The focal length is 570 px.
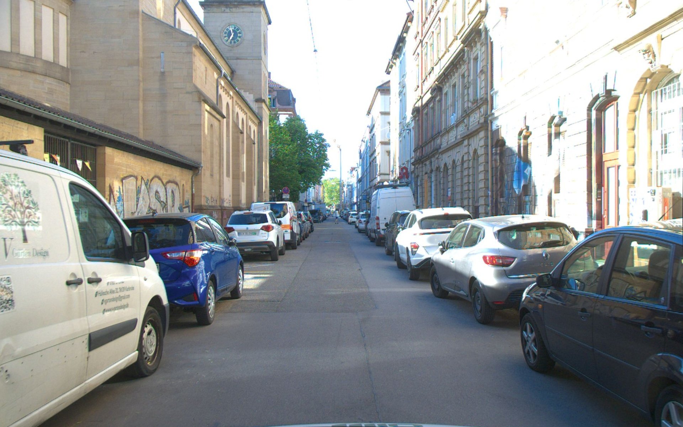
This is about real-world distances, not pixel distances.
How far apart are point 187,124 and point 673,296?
2481 cm

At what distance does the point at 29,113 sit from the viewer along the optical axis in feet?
38.6

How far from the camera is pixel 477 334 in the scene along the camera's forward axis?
24.5 feet

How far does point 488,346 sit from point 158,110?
2287cm

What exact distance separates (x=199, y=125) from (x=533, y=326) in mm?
22921

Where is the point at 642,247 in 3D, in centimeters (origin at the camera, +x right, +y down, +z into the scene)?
(209, 25, 406)

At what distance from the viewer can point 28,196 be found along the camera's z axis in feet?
11.8

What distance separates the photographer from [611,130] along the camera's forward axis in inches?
524

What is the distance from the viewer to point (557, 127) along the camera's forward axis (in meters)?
15.6

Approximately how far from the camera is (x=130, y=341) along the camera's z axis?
193 inches

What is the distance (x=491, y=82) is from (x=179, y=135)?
1405 cm

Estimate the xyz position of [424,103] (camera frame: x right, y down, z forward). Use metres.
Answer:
(5.06, -6.65, 37.43)

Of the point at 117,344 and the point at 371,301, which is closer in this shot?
the point at 117,344

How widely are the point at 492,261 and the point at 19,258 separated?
611cm

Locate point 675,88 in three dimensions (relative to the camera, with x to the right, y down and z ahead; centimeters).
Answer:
(601, -212, 1051)

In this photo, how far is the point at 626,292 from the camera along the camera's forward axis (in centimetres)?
424

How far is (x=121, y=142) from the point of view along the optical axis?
17.1 meters

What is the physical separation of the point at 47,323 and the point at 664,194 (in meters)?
9.75

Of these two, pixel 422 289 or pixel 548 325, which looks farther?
pixel 422 289

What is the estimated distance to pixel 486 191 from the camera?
21.7 m

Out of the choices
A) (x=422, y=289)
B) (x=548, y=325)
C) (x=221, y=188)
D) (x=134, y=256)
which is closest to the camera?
(x=134, y=256)

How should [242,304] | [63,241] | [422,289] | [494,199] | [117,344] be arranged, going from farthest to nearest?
[494,199] → [422,289] → [242,304] → [117,344] → [63,241]
